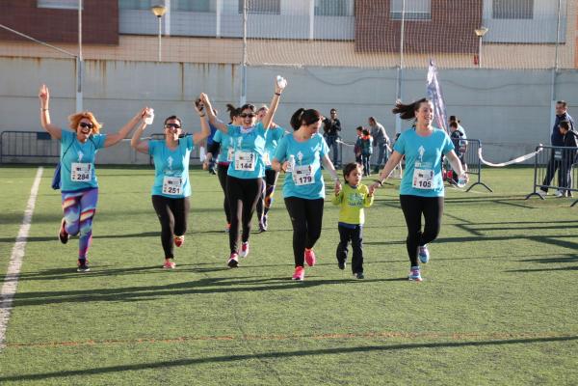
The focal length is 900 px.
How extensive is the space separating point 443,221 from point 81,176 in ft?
22.5

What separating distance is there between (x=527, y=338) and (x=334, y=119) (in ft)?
73.1

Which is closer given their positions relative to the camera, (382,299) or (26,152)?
(382,299)

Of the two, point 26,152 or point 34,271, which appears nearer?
point 34,271

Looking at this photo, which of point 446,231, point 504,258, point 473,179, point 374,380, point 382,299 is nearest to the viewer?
point 374,380

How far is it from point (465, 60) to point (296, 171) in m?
28.3

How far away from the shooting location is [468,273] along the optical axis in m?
9.69

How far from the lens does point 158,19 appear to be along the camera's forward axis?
35.3 m

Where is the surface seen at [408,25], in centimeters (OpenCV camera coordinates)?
(452, -630, 3388)

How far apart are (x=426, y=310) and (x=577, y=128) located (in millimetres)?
27316

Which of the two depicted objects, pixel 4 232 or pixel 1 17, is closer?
pixel 4 232

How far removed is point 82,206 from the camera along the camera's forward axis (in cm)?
977

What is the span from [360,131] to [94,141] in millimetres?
16157

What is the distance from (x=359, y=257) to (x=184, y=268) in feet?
6.41

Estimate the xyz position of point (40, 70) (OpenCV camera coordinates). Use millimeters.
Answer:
(-8343, -4099, 30203)

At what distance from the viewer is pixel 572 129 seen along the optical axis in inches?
763

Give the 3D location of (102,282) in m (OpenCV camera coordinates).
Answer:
(-1.86, 0.89, 8.97)

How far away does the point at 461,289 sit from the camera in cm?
873

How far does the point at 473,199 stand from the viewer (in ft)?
61.9

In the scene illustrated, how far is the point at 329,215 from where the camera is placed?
50.1ft

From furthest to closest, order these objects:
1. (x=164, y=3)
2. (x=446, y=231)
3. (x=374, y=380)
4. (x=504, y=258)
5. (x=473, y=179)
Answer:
(x=164, y=3)
(x=473, y=179)
(x=446, y=231)
(x=504, y=258)
(x=374, y=380)

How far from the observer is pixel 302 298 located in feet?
26.9

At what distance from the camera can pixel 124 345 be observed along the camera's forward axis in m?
6.39
